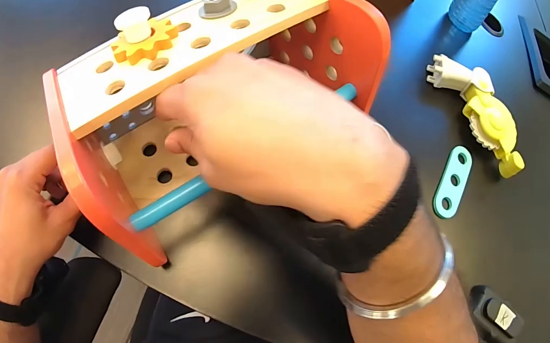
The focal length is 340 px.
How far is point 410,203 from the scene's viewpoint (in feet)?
0.520

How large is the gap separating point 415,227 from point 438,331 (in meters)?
0.098

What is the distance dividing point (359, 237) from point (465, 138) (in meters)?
0.345

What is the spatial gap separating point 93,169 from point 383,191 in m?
0.184

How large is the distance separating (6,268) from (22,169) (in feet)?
0.300

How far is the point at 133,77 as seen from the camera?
211mm

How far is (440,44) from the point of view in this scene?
1.612ft

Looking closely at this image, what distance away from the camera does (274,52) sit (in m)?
0.376

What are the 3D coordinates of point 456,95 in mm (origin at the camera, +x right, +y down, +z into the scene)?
(267, -101, 425)

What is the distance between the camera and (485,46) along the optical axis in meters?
0.495

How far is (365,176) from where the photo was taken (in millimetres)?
145

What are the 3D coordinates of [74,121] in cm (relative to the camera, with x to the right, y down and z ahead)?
(-13.1, -3.0, 19.0)

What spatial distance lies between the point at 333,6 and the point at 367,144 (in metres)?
0.157

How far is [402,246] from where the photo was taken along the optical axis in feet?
0.513

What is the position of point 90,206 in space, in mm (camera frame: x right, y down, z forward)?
(-101, 22, 165)

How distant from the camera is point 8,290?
0.211 meters

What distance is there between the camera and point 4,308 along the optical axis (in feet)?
0.687
